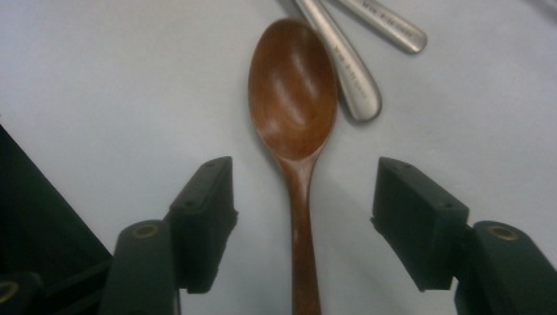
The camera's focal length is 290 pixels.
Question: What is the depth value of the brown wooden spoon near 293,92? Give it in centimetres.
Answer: 12.9

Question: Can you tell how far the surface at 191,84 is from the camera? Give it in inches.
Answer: 5.8

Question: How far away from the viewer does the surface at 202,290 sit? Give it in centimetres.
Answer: 7.4

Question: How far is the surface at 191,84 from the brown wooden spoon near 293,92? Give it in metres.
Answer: 0.056

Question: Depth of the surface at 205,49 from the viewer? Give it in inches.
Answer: 5.9

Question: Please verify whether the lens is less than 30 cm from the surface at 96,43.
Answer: yes

